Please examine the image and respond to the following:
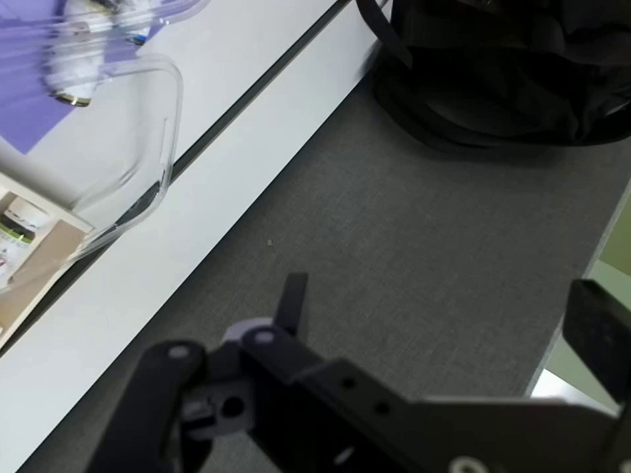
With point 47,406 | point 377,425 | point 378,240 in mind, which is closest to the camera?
point 377,425

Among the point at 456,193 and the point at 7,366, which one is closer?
the point at 7,366

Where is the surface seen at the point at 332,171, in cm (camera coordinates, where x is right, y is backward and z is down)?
(2.5, -66.8, -9.0)

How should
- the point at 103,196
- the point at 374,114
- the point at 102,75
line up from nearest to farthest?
the point at 102,75 → the point at 103,196 → the point at 374,114

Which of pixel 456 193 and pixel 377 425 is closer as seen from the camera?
pixel 377 425

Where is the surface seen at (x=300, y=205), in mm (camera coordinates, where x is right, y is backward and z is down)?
(-20, -648, -41)

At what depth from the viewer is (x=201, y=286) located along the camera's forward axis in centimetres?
60.1

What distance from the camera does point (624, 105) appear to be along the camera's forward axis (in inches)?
22.32

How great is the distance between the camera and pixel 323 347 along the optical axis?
57.6cm

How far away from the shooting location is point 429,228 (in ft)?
2.084

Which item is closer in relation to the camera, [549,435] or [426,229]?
[549,435]

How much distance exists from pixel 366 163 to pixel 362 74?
13.5 centimetres

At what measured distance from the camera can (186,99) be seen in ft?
1.354

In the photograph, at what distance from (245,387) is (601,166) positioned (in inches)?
27.69

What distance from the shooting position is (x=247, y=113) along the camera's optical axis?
49.8 cm

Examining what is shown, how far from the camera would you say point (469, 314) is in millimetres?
588

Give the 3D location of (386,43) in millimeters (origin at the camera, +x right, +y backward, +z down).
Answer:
(94, -626, -252)

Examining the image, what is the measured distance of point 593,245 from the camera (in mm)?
618

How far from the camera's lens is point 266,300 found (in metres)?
0.599

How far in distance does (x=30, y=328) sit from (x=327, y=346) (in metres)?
0.303

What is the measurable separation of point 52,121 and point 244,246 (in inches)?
12.91

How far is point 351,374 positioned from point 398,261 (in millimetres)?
533

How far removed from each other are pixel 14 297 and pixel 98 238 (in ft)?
0.272
